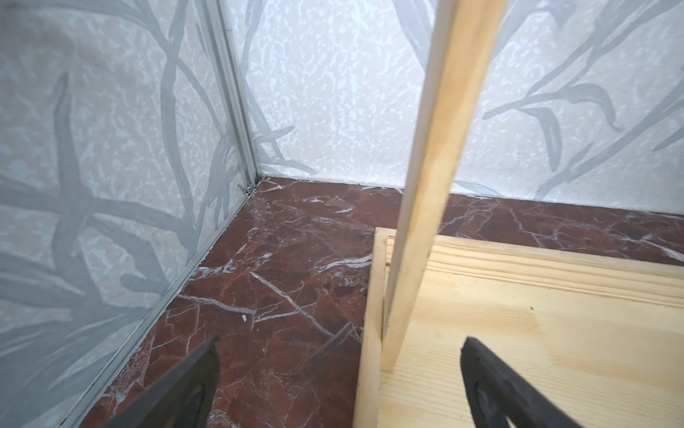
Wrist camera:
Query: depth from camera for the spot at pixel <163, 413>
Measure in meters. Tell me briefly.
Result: From the viewpoint of this photo, the spot at pixel <163, 413> is 0.067 meters away.
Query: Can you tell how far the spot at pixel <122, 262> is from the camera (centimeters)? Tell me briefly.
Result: Relative to the camera, the spot at pixel <122, 262> sits at a depth of 29.2 centimeters.
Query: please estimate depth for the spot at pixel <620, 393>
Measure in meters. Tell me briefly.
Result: The spot at pixel <620, 393> appears at a camera distance of 0.222 meters.
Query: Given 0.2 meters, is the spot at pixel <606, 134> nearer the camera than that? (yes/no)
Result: No.
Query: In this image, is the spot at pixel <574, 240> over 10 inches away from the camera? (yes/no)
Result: Yes.
